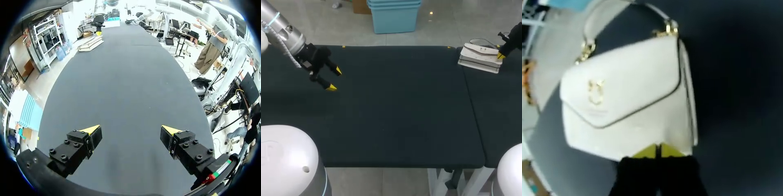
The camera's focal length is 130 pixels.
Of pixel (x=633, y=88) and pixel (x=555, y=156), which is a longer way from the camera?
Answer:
pixel (x=555, y=156)
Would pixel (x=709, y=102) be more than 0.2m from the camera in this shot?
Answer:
no
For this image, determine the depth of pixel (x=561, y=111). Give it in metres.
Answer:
0.288m
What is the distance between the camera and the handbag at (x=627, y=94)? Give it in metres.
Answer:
0.121m
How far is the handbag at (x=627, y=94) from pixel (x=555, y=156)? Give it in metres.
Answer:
0.517m
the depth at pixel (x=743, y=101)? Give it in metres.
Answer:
0.132m
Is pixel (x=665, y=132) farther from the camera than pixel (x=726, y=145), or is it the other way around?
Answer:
pixel (x=726, y=145)
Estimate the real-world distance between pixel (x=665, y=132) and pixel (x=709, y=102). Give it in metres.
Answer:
0.072m
